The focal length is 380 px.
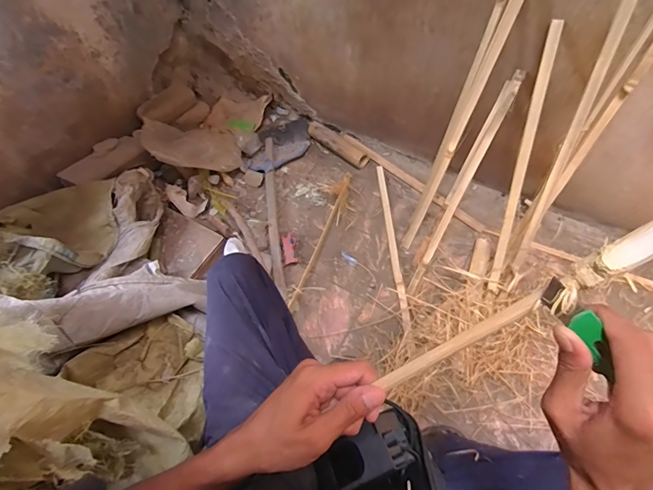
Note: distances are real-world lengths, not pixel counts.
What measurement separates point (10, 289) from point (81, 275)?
0.544 feet

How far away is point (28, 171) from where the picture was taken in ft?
3.78

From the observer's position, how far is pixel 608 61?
0.73m

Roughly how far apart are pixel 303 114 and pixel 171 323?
2.926ft

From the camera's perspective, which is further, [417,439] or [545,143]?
[545,143]

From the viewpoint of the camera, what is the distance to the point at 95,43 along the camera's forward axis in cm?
112.9

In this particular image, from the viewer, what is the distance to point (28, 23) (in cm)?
98.6

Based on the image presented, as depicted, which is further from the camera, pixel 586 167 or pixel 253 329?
pixel 586 167

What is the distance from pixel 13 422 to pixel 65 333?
0.49m

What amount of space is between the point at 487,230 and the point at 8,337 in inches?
45.00

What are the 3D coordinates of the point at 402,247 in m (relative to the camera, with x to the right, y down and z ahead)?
(0.230, 0.006, 1.158)

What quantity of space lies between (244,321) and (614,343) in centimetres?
57.4

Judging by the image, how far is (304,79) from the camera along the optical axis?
4.226 ft

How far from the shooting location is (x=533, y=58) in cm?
87.8

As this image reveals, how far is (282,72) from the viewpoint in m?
1.31

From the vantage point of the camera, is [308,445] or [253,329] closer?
[308,445]

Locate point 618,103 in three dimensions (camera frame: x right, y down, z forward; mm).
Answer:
(605, -295, 790)

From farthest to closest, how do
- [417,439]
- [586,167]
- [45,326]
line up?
1. [586,167]
2. [45,326]
3. [417,439]

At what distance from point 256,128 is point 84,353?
0.93 meters

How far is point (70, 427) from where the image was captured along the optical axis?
0.46 meters

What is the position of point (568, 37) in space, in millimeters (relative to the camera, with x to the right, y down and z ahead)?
(507, -434, 797)

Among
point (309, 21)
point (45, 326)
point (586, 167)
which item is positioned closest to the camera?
point (45, 326)

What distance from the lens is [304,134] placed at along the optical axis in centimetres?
139.8
